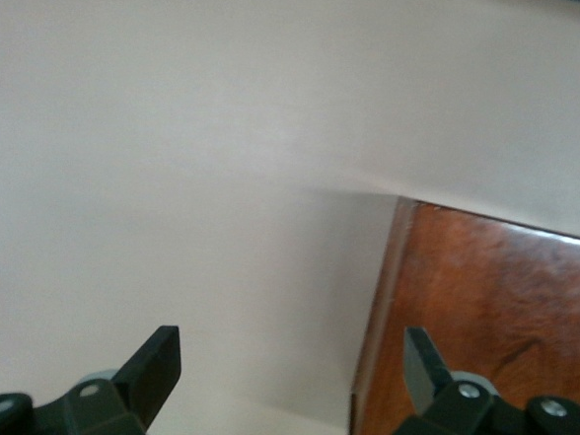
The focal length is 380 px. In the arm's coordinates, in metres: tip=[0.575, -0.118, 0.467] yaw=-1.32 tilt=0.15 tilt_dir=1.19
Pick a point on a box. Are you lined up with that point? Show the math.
Box: pixel (501, 316)
Where the gripper would land: (346, 239)
Gap right in the picture: about 0.174 m
Gap up in the picture: about -0.062 m
Picture right, in the arm's axes = (cos(yaw), sin(yaw)) = (cos(-1.32), sin(-1.32)) = (0.248, -0.969)
Picture up, in the arm's axes = (-sin(yaw), cos(yaw)) = (0.969, 0.248)
Move = gap right * picture right + gap up * picture up = 0.174 * (0.248, -0.969) + (-0.062) * (0.969, 0.248) = (-0.017, -0.184) m
Goal = tip + move = (0.575, -0.118) + (-0.017, -0.184) = (0.558, -0.302) m
Length of the move = sqrt((-0.017)^2 + (-0.184)^2) = 0.185 m
Lined up (within 0.02 m)? 0.185 >= 0.02, so no
